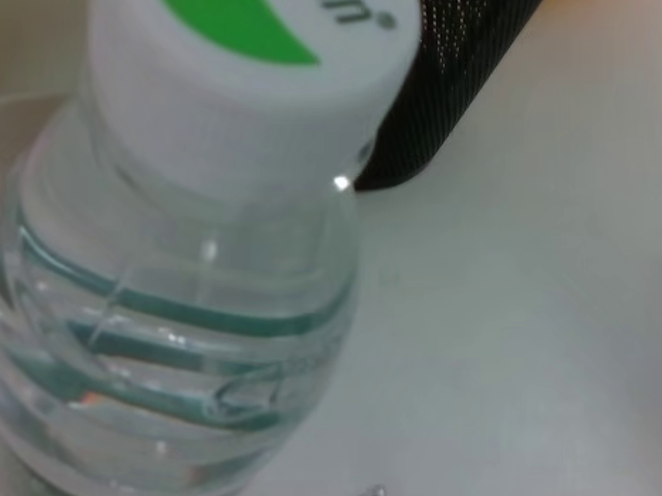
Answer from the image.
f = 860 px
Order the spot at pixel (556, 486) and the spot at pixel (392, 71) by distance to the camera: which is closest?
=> the spot at pixel (392, 71)
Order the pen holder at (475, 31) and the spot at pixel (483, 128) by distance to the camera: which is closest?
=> the pen holder at (475, 31)
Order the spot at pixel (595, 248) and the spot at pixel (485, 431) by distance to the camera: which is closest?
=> the spot at pixel (485, 431)
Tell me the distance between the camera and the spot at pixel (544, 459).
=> 267 mm
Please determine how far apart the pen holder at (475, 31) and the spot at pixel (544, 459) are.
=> 131 mm
